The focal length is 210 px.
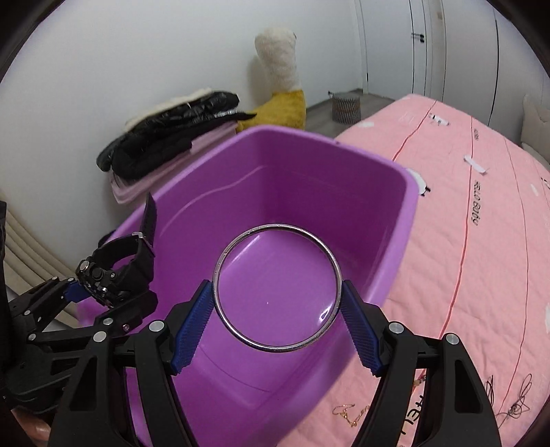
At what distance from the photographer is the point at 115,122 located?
0.81 meters

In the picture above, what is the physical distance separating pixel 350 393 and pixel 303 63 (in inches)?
88.39

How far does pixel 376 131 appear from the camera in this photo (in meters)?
0.59

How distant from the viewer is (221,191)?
29.4 centimetres

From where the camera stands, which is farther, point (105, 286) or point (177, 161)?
point (177, 161)

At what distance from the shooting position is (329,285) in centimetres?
32.0

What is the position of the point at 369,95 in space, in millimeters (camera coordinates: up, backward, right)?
(1852, -2147, 1236)

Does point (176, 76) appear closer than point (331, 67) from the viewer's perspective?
Yes

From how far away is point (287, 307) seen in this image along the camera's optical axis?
1.013ft

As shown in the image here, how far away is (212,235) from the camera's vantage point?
12.31 inches

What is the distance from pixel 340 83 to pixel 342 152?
2.51 m

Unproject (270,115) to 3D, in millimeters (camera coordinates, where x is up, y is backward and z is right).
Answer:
(767, -1199, -38)

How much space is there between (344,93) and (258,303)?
1.98 meters

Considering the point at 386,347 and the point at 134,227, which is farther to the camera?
the point at 134,227

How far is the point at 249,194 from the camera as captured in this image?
1.114 ft

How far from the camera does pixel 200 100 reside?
2.734 feet

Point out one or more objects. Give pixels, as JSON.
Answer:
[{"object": "fine gold chain", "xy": [343, 413]}, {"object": "thin silver metal bangle", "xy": [277, 288]}, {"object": "pink bed", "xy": [481, 275]}]

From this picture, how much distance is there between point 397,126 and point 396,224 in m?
0.68
